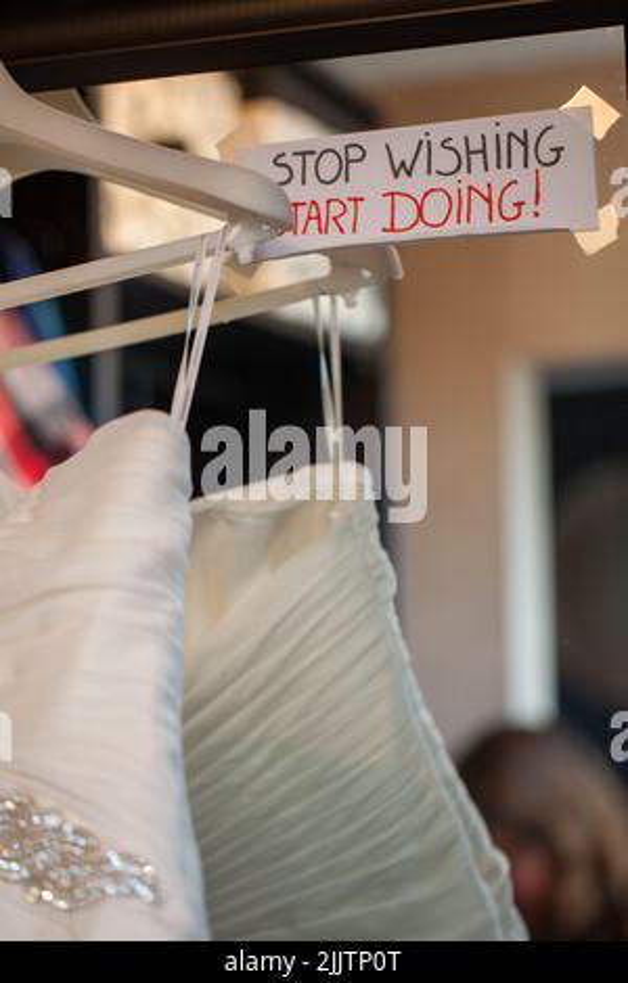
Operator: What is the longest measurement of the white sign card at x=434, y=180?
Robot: Roughly 0.7 feet.
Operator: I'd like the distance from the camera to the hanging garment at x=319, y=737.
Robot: Roughly 4.7 feet.
